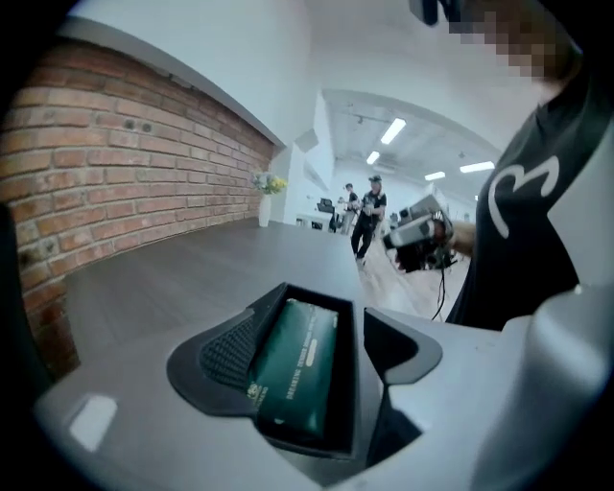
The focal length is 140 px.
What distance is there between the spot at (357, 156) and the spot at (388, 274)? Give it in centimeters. 469.0 centimeters.
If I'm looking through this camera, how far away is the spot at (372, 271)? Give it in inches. 96.4 inches.
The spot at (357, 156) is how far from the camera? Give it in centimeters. 493.0 centimeters.
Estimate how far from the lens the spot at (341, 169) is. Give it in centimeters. 515.1 centimeters.
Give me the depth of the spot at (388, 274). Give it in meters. 2.419 meters.
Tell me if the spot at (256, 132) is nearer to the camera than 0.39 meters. No.
